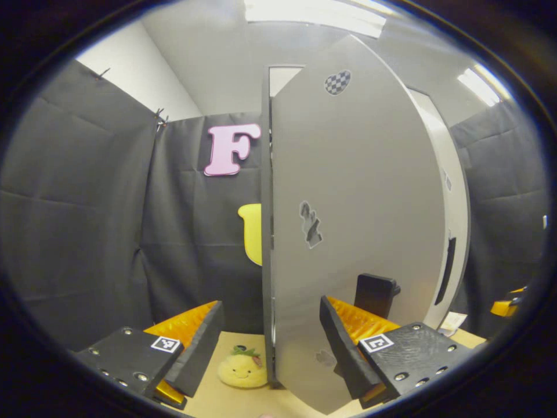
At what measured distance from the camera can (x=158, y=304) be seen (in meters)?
0.770

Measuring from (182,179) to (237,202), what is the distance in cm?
35.3

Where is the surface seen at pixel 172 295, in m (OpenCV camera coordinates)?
(-0.575, 0.540, 0.790)

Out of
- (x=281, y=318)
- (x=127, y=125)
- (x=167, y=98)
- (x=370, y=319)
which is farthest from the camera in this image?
(x=167, y=98)

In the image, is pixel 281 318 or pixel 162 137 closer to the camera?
pixel 281 318

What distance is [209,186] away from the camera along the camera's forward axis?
2.911 feet

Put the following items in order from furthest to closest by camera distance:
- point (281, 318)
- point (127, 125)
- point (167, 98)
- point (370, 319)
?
point (167, 98) → point (127, 125) → point (281, 318) → point (370, 319)

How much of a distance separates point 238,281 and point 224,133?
898 millimetres

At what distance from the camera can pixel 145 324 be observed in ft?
2.053

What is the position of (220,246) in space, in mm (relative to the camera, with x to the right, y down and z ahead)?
(-279, 204, 842)

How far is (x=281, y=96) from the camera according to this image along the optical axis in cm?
37.1

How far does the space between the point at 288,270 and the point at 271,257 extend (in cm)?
5.1

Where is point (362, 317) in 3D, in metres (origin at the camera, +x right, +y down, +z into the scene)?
(0.060, 0.085, 0.099)

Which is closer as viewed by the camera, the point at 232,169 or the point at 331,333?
the point at 331,333

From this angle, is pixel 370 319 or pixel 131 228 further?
pixel 131 228

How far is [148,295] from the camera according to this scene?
742 mm

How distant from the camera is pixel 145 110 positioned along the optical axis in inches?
31.46

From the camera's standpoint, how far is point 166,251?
0.824 m

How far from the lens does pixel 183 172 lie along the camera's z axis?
2.945ft

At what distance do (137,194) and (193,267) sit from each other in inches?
21.43

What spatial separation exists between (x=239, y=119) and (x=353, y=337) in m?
1.150

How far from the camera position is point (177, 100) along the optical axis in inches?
67.83

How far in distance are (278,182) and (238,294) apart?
72.9cm
